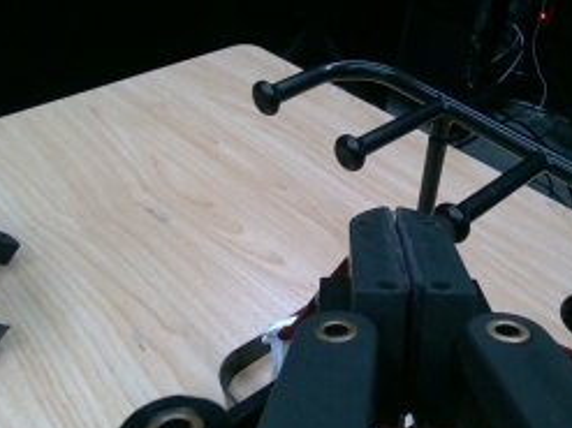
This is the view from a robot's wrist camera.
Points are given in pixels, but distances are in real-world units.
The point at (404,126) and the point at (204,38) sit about 52.4in from each other.
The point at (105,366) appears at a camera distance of 12.7in.
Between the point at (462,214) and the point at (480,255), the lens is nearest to the point at (462,214).
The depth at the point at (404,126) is 7.0in.
